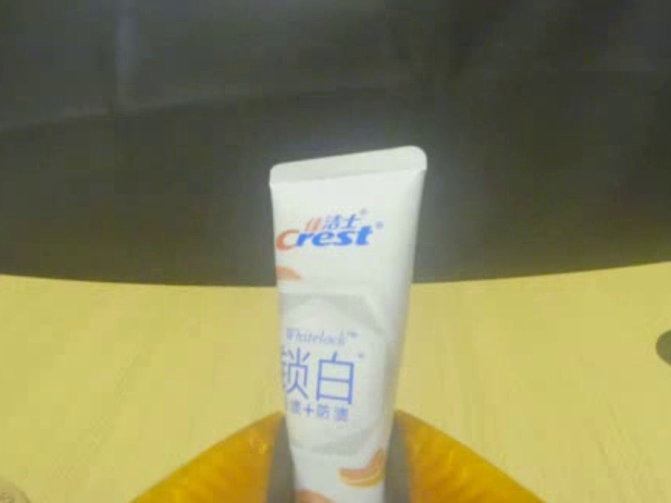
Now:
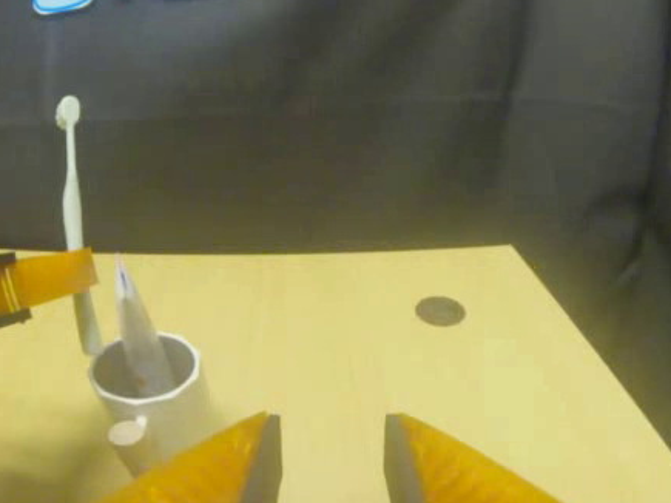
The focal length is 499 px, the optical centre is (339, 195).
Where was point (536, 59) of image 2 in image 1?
out of view
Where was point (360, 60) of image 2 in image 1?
[554, 15]
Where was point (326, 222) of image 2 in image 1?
[513, 235]
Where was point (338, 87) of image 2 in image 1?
[529, 50]
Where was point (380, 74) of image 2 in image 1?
[579, 34]
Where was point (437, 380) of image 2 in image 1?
out of view
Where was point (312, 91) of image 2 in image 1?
[495, 56]
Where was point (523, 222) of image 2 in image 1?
out of view
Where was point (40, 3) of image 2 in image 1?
out of view
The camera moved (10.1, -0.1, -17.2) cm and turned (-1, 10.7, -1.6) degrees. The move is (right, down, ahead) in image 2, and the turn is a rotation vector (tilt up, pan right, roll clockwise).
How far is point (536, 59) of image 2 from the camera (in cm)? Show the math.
In image 1: out of view, so can't triangulate
Depth by eye: about 61.5 cm
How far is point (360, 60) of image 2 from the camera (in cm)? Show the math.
In image 1: (554, 15)
Lens distortion: too large to triangulate
Depth by eye: about 60.9 cm
